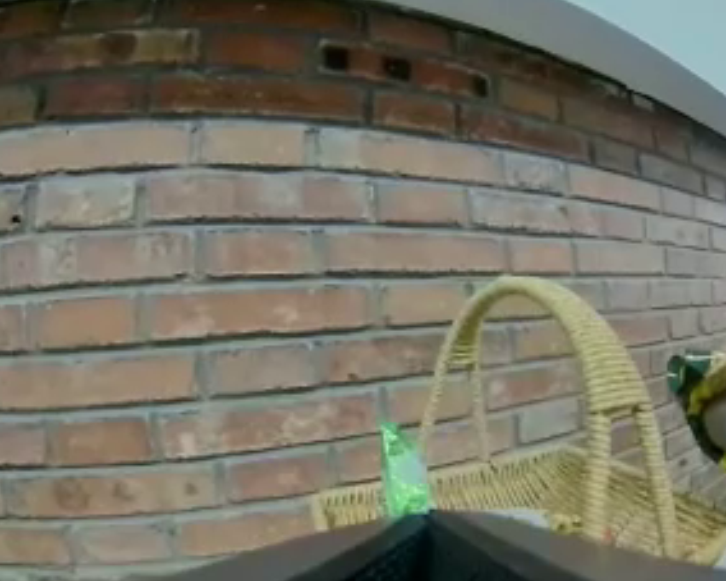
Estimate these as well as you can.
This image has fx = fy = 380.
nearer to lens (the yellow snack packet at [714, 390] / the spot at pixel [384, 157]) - the yellow snack packet at [714, 390]
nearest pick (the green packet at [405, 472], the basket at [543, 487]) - the green packet
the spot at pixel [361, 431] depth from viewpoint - 0.413m
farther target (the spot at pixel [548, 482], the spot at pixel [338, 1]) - the spot at pixel [338, 1]
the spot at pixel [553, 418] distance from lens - 0.484m
